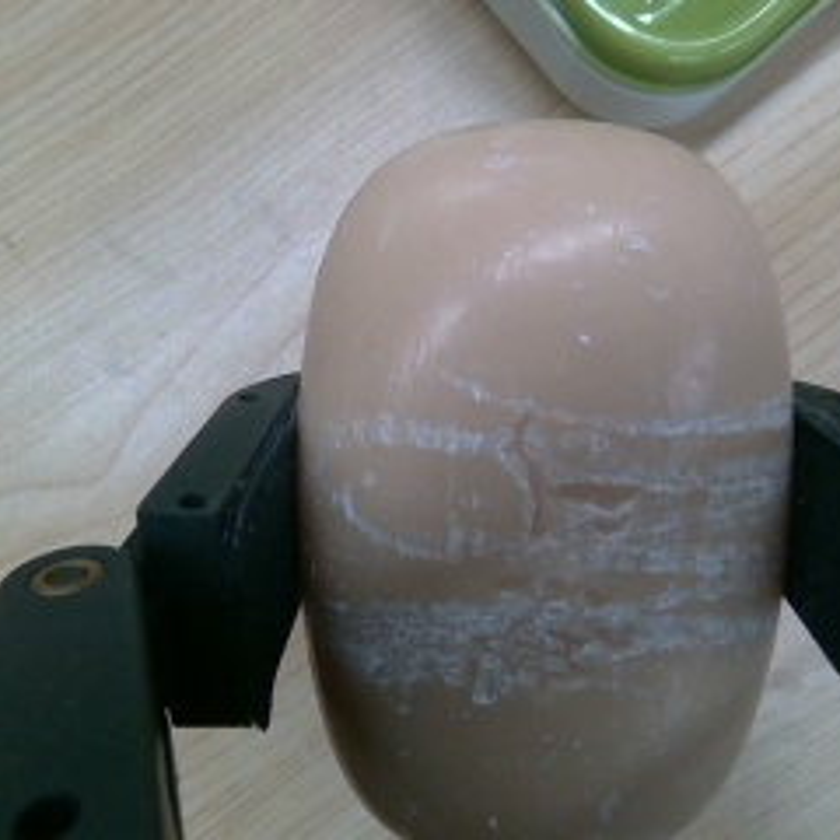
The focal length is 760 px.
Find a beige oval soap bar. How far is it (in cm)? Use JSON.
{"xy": [547, 411], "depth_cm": 6.6}
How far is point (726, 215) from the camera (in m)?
0.073
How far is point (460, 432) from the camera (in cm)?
6.7
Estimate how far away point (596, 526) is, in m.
0.068
